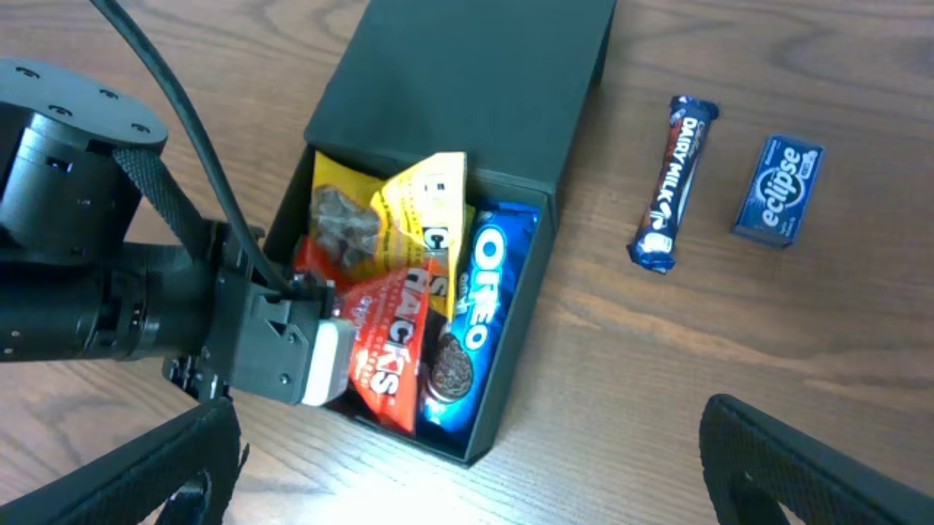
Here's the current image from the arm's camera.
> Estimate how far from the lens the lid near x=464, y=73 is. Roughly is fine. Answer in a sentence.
The camera is separated from the lid near x=464, y=73 by 35 cm.
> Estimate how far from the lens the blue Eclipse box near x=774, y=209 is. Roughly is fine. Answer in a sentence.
The camera is separated from the blue Eclipse box near x=774, y=209 by 33 cm.
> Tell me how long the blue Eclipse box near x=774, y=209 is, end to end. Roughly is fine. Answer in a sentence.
The longest visible dimension of the blue Eclipse box near x=774, y=209 is 8 cm.
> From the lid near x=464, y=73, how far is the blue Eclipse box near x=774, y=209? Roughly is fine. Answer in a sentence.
The lid near x=464, y=73 and the blue Eclipse box near x=774, y=209 sit about 24 cm from each other.
